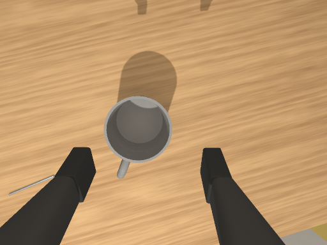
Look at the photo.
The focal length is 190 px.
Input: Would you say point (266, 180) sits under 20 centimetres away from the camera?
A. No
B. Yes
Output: A. No
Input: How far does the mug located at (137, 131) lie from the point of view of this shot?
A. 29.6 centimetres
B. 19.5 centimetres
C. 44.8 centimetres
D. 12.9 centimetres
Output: A. 29.6 centimetres
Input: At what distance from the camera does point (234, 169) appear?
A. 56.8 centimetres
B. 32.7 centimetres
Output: B. 32.7 centimetres
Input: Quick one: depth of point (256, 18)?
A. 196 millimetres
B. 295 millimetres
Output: B. 295 millimetres
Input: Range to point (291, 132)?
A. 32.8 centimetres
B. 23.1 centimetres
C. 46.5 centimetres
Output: A. 32.8 centimetres
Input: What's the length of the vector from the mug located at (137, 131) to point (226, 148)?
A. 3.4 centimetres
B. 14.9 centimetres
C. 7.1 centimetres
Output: B. 14.9 centimetres
